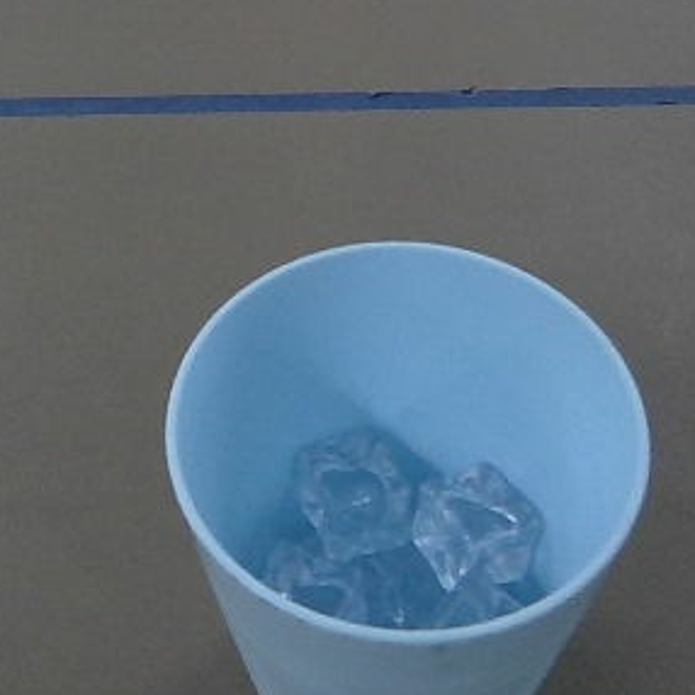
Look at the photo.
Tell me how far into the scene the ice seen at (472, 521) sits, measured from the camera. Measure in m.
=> I'd say 0.228 meters.
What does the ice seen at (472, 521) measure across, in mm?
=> I'd say 25 millimeters.
